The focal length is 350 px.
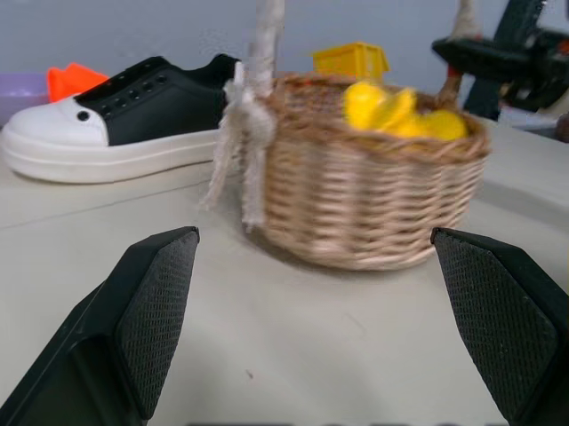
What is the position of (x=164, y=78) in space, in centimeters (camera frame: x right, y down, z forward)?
(-12.1, -13.8, 35.4)

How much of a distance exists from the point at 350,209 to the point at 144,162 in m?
0.23

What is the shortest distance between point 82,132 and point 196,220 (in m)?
0.15

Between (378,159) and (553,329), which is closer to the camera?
(553,329)

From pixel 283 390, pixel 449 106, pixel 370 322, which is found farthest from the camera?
pixel 449 106

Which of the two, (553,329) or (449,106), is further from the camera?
(449,106)

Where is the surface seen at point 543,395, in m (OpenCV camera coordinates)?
(0.045, 0.032, 0.061)

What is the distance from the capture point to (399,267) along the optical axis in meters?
0.26

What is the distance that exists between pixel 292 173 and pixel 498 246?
0.17 m

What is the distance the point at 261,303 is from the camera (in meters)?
0.22

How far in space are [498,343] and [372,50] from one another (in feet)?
2.71

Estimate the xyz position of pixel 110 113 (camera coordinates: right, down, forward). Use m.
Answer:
(-0.170, -0.099, 0.341)

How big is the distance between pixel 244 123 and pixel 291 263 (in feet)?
0.34

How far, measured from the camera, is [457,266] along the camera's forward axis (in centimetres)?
9.1

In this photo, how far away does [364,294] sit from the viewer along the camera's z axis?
23.7 centimetres

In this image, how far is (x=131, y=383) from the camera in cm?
6.3

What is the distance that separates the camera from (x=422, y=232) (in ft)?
0.83

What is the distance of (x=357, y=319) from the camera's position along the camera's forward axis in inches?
8.55

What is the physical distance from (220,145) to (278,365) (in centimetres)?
16.1

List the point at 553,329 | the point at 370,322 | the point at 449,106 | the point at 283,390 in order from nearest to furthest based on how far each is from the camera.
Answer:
the point at 553,329
the point at 283,390
the point at 370,322
the point at 449,106

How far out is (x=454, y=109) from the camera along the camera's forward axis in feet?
0.99

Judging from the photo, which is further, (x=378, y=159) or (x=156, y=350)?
(x=378, y=159)

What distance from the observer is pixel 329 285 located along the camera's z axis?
24.1 centimetres
